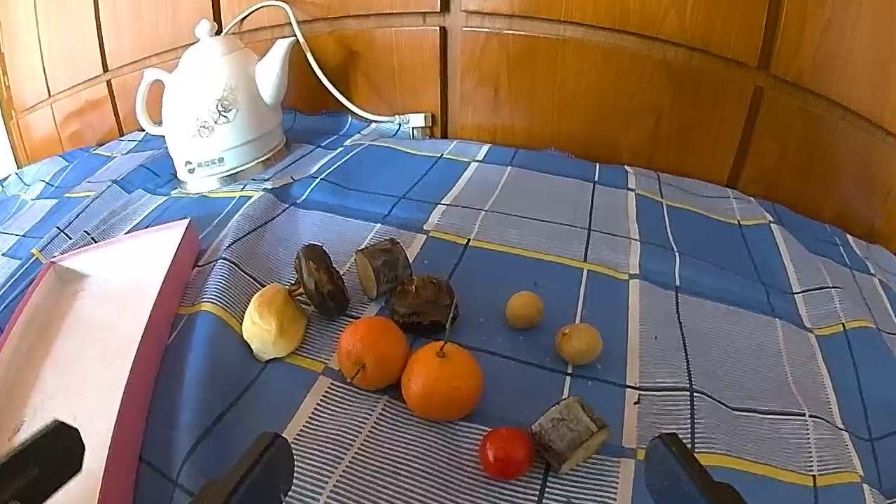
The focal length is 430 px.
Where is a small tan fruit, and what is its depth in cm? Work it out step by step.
Pixel: (579, 341)
Edge pixels: (555, 344), (602, 344)
Span in pixels = 602 - 555 = 47 px
Actual span ≈ 2.9 cm
Depth = focal length * actual span / span in pixels = 430 * 2.9 / 47 = 26.5 cm
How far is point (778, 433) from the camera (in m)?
0.21
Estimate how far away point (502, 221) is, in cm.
37.2
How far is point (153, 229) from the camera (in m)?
0.30
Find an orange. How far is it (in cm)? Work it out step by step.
Pixel: (443, 379)
Edge pixels: (403, 372), (481, 391)
Span in pixels = sqrt((481 - 403)^2 + (391 - 372)^2) = 80 px
Actual span ≈ 4.0 cm
Depth = focal length * actual span / span in pixels = 430 * 4.0 / 80 = 21.5 cm
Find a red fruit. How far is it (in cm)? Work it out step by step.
Pixel: (505, 452)
Edge pixels: (479, 453), (533, 453)
Span in pixels = 533 - 479 = 54 px
Actual span ≈ 2.5 cm
Depth = focal length * actual span / span in pixels = 430 * 2.5 / 54 = 19.9 cm
